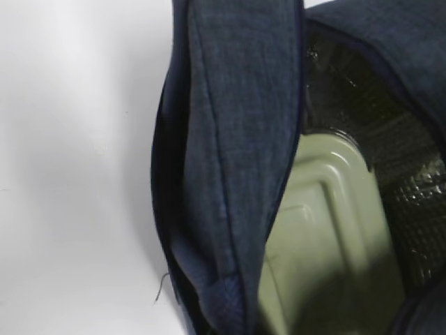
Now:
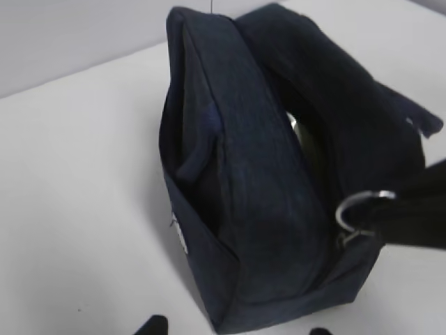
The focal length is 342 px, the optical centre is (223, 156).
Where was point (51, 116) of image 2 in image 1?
[29, 19]
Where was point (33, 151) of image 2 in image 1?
[8, 66]
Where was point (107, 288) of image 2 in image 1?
[96, 249]
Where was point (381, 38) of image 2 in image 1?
out of view
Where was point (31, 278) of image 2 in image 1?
[12, 226]
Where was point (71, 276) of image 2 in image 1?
[57, 230]
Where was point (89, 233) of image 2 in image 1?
[77, 185]
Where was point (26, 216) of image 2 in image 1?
[3, 153]
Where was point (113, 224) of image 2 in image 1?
[105, 179]
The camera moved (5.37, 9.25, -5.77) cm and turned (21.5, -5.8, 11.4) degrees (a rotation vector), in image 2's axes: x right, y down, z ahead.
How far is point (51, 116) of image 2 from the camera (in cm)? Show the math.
In image 1: (29, 19)
Lens distortion: small
With the camera's turn undone = (29, 19) rotated by (-21.5, 5.8, -11.4) degrees = (73, 189)
Shift in y = 189 - 116 = 73 px
Pixels from centre = 189 - 156 = 33 px
Depth = (focal length · move down - pixels from centre · move ahead) / shift = (342 · 9.25 - 33 · (-5.77)) / 73 = (3163.5 - (-190.41)) / 73 = 3353.91 / 73 = 45.9 cm
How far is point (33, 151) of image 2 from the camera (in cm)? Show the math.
In image 1: (8, 66)
Lens distortion: small
With the camera's turn undone = (8, 66) rotated by (-21.5, 5.8, -11.4) degrees = (54, 235)
Shift in y = 235 - 151 = 84 px
Pixels from centre = 235 - 156 = 79 px
Depth = (focal length · move down - pixels from centre · move ahead) / shift = (342 · 9.25 - 79 · (-5.77)) / 84 = (3163.5 - (-455.83)) / 84 = 3619.33 / 84 = 43.1 cm
